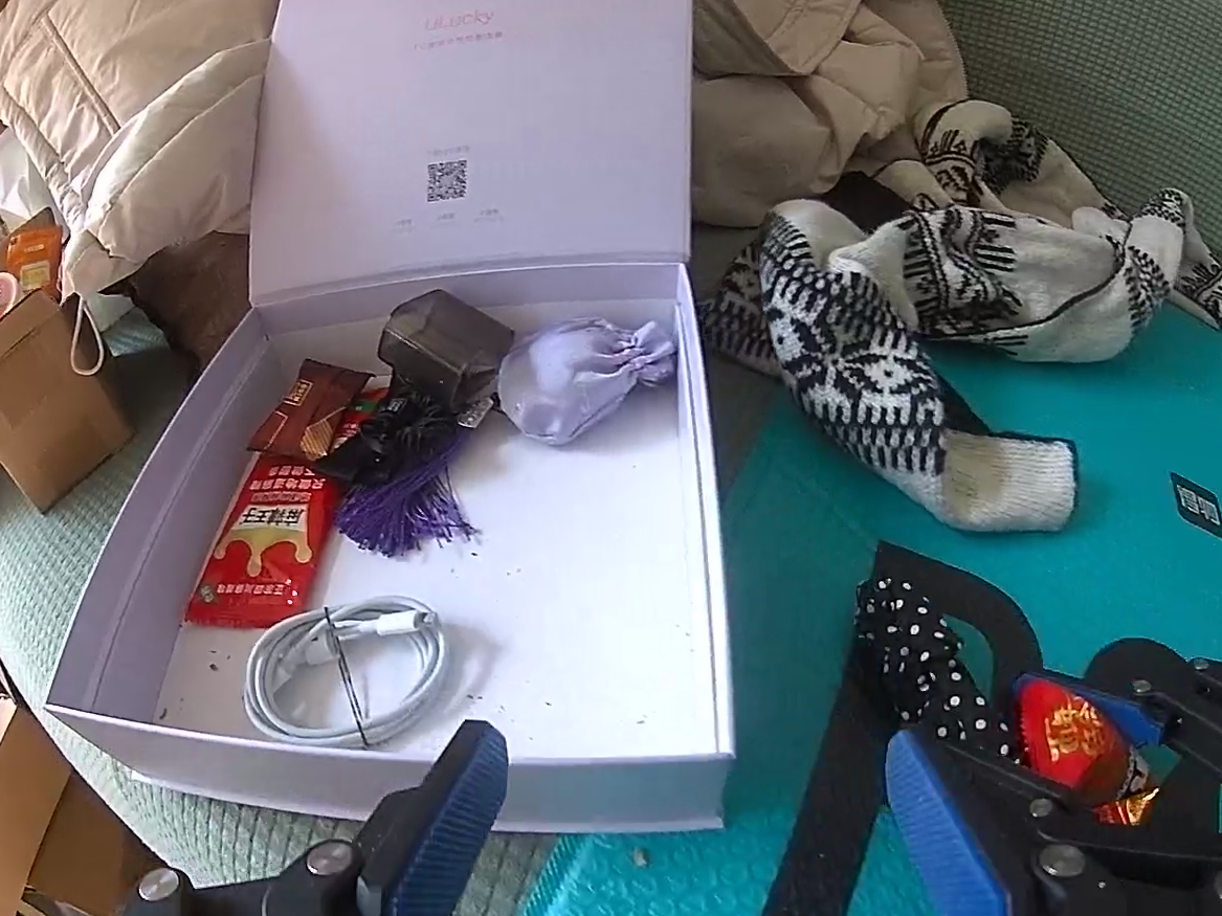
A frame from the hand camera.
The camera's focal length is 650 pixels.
Query: In this picture, how far from the camera is the purple tassel?
Result: ~233 mm
Query: I'm curious how long the lilac pouch is.
Result: ~73 mm
Query: i need the depth for the lilac pouch
Result: ~250 mm
